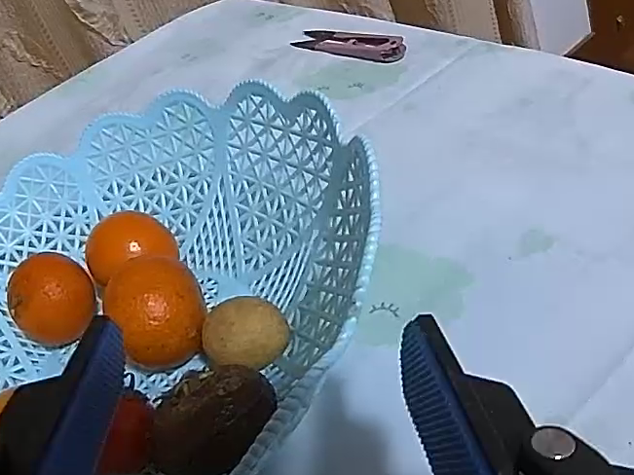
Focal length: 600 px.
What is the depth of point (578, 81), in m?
0.245
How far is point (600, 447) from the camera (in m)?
0.121
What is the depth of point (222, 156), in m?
0.250
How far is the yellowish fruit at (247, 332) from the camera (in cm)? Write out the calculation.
Actual size ≈ 2.7 cm
Edge pixels: (203, 327), (290, 337)
Apparent size = √((290 - 203)² + (337 - 327)²) = 88 px
Distance = focal length × actual size / apparent size = 600 × 2.7 / 88 = 18.4 cm
